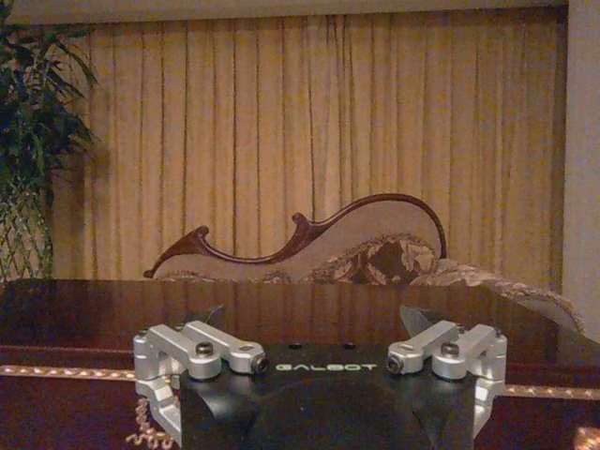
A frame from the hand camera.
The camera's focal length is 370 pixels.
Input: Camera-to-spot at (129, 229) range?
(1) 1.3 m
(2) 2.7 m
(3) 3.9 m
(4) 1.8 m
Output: 2
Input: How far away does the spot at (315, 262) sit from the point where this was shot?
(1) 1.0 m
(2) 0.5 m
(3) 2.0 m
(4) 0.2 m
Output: 3
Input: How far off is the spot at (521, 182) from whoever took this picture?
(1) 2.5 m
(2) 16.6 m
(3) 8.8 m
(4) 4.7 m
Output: 1
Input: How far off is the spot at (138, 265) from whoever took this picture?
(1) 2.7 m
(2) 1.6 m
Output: 1
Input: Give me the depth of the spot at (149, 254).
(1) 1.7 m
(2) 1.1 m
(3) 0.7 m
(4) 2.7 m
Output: 4
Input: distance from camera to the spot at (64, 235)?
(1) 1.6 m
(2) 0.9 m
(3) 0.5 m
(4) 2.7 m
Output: 4
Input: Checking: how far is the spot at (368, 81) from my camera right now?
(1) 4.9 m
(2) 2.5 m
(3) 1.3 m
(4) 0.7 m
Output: 2
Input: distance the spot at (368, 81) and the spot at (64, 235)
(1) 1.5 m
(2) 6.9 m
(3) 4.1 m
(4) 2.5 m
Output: 4
